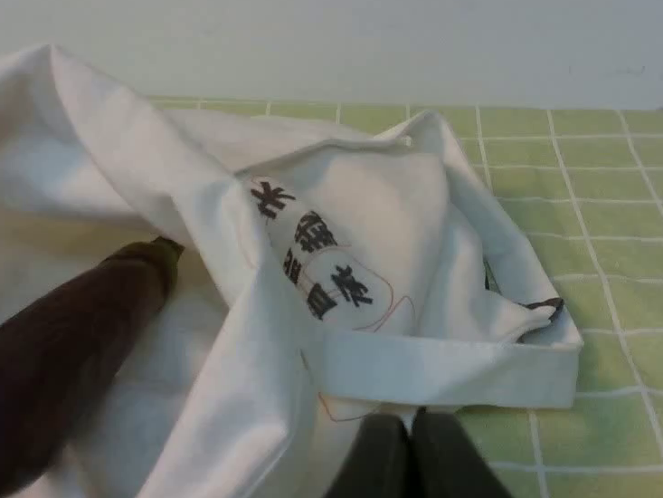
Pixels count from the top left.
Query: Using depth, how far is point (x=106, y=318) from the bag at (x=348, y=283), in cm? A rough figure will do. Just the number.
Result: 12
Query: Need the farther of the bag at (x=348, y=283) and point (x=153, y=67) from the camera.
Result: point (x=153, y=67)
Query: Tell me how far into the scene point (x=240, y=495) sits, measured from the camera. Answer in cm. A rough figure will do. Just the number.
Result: 22
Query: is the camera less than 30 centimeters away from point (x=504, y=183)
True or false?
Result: False
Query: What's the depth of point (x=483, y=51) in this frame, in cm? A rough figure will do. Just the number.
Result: 57
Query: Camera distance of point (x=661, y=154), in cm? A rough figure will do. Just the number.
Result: 56
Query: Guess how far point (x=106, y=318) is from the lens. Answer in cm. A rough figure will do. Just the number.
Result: 29
